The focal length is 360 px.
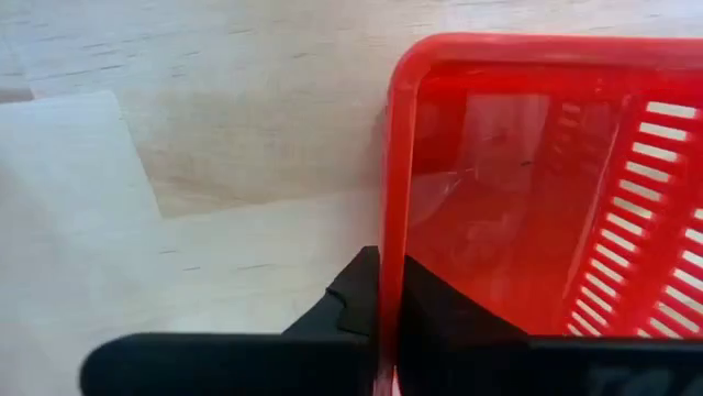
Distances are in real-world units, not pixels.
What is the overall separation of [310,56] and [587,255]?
0.14m

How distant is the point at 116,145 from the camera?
0.11m

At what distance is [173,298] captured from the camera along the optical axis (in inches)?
5.54

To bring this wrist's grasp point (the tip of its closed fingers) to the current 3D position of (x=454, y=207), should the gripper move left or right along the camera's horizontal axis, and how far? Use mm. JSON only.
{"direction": "right", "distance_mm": 28}

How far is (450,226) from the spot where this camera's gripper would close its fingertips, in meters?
0.04

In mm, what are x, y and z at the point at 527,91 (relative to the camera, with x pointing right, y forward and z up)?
(60, 121, 38)

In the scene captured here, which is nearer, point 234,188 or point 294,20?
point 294,20

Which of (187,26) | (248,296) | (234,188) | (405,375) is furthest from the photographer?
(248,296)

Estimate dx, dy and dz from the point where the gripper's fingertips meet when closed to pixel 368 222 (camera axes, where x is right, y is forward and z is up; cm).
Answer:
(-0.5, 2.7, 1.1)

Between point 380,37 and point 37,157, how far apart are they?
0.371ft

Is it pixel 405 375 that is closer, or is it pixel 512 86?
pixel 405 375

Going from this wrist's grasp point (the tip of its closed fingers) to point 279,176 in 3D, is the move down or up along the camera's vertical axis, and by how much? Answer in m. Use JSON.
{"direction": "up", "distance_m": 0.028}

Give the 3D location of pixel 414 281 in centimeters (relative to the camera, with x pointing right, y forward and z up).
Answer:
(1.3, 7.9, -1.8)

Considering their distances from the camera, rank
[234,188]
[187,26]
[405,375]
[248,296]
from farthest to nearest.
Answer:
1. [248,296]
2. [234,188]
3. [187,26]
4. [405,375]

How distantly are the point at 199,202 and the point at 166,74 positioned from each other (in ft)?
0.14

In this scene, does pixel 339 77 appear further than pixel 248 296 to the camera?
No

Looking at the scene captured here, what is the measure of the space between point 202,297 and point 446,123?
0.12 m

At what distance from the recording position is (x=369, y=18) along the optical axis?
0.10m

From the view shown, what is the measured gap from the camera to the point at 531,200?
14.0 centimetres

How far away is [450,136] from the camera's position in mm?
125

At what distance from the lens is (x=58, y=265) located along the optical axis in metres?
0.13

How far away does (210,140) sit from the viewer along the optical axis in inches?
4.52

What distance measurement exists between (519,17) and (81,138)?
0.14 meters

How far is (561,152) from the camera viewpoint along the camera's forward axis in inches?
5.22

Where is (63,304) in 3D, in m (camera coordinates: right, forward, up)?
(-0.112, 0.135, -0.039)

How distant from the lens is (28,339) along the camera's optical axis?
0.14 m

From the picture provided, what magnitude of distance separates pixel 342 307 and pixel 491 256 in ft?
0.33
